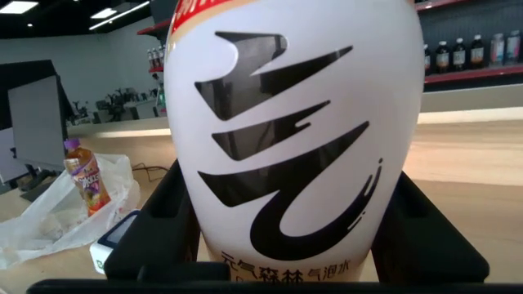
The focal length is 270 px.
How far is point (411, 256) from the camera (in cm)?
6.7
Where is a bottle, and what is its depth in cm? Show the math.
Pixel: (80, 162)
Edge pixels: (69, 140), (102, 207)
Size in the image = sqrt((102 - 69)^2 + (207 - 140)^2) = 75 px
Actual size ≈ 17.7 cm
Distance = focal length * actual size / size in the image = 270 * 17.7 / 75 = 63.7 cm
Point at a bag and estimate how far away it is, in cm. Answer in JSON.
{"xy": [53, 228], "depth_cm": 68.8}
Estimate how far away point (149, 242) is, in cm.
7.0
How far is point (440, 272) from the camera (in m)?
0.06
